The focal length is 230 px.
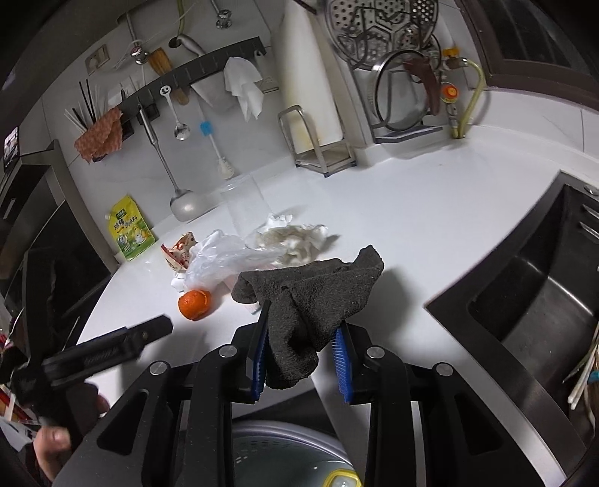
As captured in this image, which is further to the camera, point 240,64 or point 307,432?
point 240,64

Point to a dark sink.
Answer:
[542, 299]

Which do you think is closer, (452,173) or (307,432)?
(307,432)

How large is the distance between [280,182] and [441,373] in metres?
0.551

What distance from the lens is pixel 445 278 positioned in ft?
0.526

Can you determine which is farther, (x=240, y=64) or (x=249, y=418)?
(x=240, y=64)

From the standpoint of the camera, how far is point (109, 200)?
0.511 m

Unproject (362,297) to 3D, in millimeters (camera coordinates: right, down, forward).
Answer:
(29, 20, 106)

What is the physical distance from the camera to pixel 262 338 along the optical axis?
0.088 meters

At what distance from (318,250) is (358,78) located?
0.370 meters

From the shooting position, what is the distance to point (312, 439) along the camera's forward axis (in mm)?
147

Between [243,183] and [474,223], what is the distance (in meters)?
0.281

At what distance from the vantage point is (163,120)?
0.470 m

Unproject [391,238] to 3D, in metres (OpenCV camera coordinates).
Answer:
(0.095, -0.018, 0.228)

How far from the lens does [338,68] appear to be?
33.1cm

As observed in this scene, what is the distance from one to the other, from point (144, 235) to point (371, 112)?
679mm

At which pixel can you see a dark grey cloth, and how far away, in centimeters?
(310, 292), 10.8 centimeters

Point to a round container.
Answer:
(284, 450)

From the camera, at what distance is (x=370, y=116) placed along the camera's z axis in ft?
1.260

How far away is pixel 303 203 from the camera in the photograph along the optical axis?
38.8 centimetres
